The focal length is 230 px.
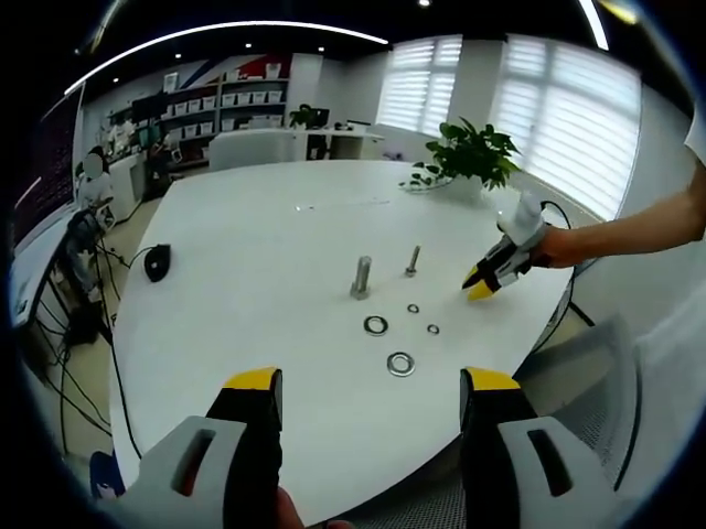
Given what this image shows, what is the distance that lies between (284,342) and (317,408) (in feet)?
0.318

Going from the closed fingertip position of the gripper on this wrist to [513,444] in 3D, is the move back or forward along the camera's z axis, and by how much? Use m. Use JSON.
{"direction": "back", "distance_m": 0.070}

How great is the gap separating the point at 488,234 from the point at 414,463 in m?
0.673

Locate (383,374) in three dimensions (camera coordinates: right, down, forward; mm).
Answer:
(22, 125, 260)

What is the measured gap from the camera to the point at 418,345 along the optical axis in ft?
0.987

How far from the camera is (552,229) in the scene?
0.902 feet

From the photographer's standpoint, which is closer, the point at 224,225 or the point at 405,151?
the point at 224,225

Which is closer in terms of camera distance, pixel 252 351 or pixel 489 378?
pixel 489 378

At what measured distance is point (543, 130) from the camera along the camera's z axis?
155.4cm

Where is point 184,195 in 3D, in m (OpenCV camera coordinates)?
(-0.631, -0.262, 0.610)

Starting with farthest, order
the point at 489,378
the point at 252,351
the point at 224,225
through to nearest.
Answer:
the point at 224,225, the point at 252,351, the point at 489,378

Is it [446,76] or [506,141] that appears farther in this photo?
[446,76]

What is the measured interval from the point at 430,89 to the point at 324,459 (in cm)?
379.2

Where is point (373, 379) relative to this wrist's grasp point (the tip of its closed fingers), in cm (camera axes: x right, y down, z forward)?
(0.7, 7.0, 13.7)

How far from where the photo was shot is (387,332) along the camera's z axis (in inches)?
12.33

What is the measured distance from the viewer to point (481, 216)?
79.6 cm

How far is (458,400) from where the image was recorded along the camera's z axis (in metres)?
0.236

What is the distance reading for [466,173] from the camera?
844 mm

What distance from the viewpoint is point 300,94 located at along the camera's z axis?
343.0 centimetres

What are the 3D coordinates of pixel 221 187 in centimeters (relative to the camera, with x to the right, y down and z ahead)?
(-50.8, -29.2, 67.9)

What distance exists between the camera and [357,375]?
25.5 cm

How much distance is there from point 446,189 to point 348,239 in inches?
29.29

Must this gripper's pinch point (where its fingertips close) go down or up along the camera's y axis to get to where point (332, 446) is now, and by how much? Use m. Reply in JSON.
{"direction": "down", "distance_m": 0.116}

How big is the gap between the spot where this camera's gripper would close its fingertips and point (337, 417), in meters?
0.137

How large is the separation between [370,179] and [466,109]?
2408mm

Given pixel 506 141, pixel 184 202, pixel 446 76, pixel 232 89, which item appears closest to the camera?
pixel 184 202

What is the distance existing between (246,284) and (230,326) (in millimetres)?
87
